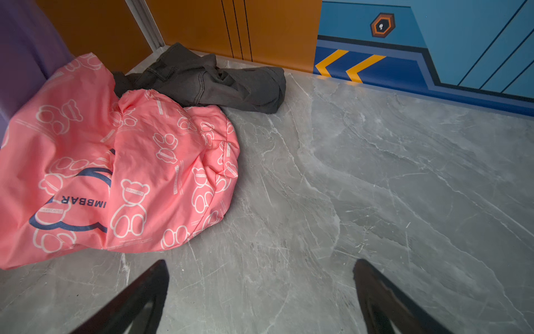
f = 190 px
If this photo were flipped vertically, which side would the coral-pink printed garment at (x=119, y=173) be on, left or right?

left

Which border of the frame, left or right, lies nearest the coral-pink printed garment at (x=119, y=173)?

left

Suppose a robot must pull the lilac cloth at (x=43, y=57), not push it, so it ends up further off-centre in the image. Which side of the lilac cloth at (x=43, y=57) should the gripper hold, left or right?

left

